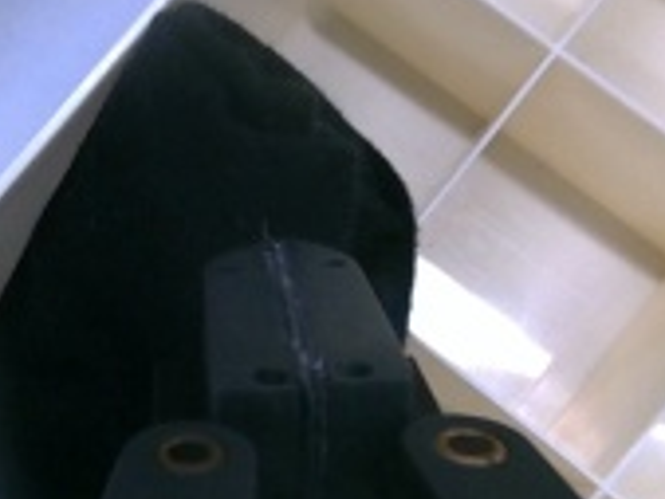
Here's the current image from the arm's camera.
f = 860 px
Operator: depth of the black cloth @ [155, 206] relative to the surface at [293, 477], how much more
Use cm. Roughly is fine.
Robot: About 3 cm.
